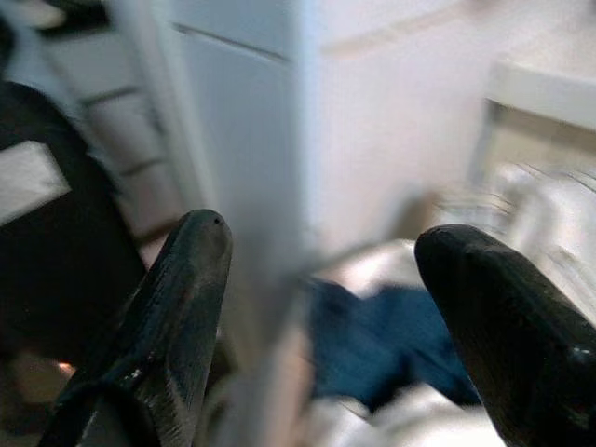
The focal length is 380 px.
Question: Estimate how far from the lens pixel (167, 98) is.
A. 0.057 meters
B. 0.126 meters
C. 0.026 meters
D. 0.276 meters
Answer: D

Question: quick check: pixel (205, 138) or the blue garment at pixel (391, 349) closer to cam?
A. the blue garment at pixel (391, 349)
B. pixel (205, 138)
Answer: A

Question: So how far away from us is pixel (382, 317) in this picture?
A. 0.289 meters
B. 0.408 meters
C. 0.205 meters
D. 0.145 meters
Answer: C

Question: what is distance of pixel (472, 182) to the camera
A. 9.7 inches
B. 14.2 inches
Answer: B

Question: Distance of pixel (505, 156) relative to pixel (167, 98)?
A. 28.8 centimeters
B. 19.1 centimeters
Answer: A

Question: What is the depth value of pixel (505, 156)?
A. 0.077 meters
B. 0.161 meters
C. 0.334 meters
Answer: C

